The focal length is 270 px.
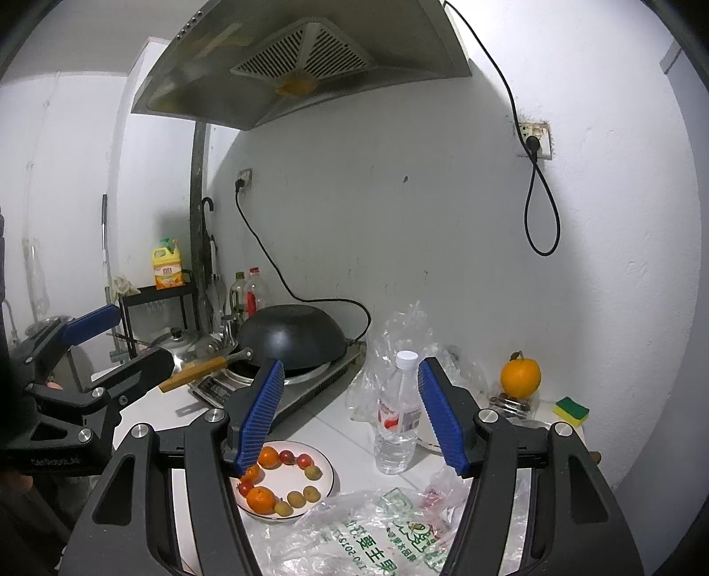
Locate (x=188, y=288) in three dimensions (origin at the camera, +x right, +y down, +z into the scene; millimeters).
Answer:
(-725, -7, 1071)

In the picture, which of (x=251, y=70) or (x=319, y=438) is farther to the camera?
(x=251, y=70)

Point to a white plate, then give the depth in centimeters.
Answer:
(328, 472), 37.1 centimeters

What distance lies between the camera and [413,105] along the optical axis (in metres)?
0.592

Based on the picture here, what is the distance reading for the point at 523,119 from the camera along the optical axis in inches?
17.82

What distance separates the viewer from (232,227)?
1.063 metres

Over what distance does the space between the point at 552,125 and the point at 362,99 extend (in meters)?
0.530

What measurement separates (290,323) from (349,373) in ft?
0.796

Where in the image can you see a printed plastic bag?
[377, 536]

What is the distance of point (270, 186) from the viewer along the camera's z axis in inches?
35.82

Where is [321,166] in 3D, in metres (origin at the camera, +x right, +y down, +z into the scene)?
(-0.090, -0.378, 0.779)

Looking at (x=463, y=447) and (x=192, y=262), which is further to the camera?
(x=192, y=262)

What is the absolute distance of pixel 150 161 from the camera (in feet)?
3.058

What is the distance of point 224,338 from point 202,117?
2.616 feet

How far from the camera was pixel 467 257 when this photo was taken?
60.1cm

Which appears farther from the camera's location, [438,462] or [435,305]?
[435,305]

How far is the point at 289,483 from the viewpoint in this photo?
35.8 centimetres

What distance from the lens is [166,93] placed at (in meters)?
0.512

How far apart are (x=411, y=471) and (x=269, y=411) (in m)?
0.422
